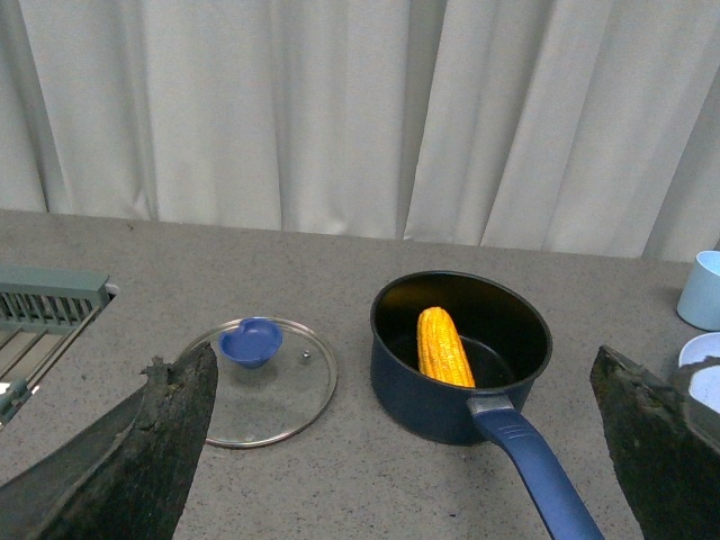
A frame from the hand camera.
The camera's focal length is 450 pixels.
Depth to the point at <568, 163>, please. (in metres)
0.654

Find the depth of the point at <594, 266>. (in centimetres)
69.6

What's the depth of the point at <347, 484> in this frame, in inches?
14.7

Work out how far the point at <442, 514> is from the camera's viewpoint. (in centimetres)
35.6

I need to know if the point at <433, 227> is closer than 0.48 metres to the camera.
no

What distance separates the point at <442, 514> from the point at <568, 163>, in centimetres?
52.2

